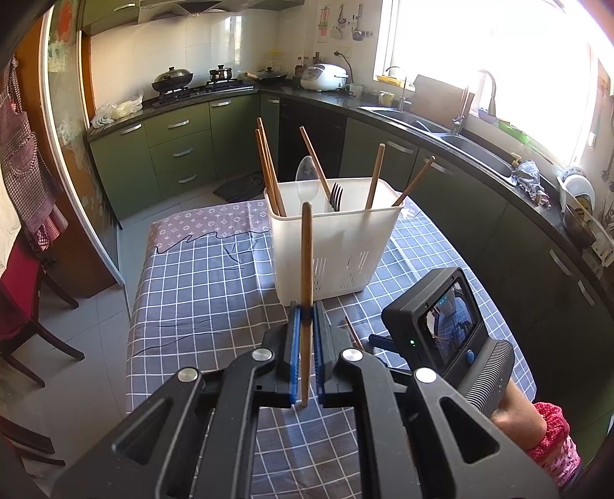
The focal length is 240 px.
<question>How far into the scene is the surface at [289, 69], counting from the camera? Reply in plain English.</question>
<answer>Along the camera's viewing axis, the surface at [289, 69] is 162.4 cm out.</answer>
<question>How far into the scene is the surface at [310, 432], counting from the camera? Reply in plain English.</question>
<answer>Along the camera's viewing axis, the surface at [310, 432] is 20.6 cm out.</answer>
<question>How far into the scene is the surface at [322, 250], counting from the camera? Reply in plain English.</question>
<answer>Along the camera's viewing axis, the surface at [322, 250] is 24.9 cm out.</answer>
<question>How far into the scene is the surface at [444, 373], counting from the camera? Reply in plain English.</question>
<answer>Along the camera's viewing axis, the surface at [444, 373] is 12.3 cm out.</answer>
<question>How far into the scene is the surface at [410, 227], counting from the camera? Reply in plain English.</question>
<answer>Along the camera's viewing axis, the surface at [410, 227] is 47.3 cm out.</answer>
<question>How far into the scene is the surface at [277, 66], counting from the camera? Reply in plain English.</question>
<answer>Along the camera's viewing axis, the surface at [277, 66] is 167.6 cm out.</answer>
